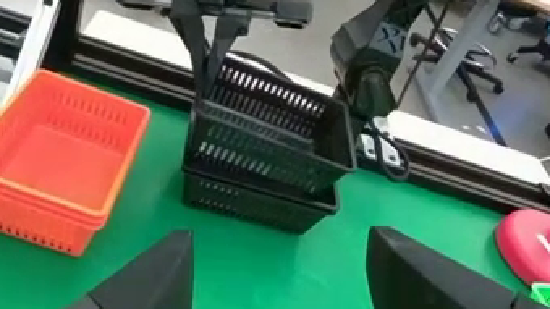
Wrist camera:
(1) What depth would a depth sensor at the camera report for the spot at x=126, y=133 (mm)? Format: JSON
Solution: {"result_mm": 493}
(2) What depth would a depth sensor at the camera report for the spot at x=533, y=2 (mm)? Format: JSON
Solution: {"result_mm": 2133}
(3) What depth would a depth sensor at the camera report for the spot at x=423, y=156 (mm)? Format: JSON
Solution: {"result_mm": 703}
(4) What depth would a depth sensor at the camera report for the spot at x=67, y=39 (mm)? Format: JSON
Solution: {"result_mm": 562}
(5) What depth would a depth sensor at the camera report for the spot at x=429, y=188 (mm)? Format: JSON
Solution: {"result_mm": 676}
